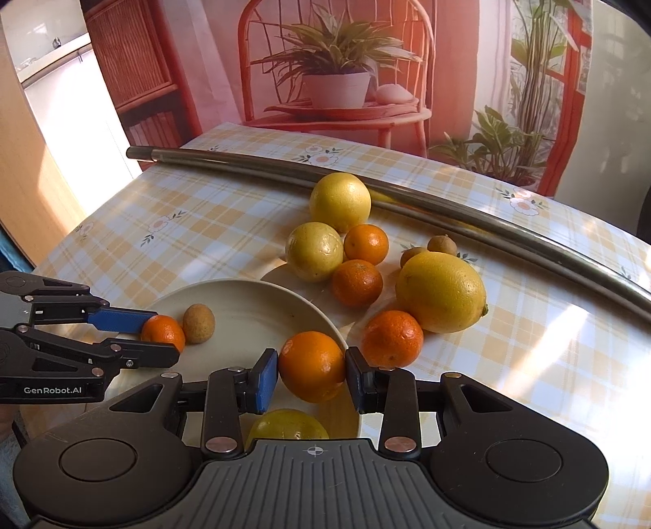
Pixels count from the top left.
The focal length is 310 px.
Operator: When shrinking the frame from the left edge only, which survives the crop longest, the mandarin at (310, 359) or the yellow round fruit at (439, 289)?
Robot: the yellow round fruit
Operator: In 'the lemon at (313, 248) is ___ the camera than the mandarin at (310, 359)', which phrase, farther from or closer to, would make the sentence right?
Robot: farther from
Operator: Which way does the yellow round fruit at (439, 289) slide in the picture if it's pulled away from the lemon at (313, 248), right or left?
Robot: right
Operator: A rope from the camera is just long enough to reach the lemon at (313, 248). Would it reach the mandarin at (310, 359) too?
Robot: yes
